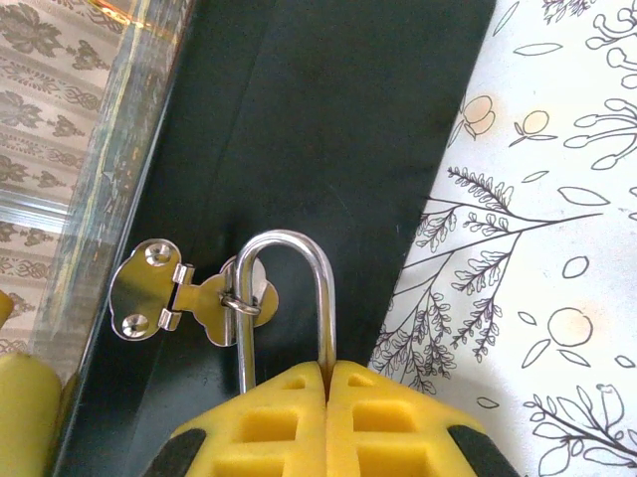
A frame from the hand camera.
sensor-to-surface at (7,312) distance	14.4 cm
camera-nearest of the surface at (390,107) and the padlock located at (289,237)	the padlock located at (289,237)
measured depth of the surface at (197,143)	8.3 cm
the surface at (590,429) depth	8.0 cm
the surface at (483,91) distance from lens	12.1 cm
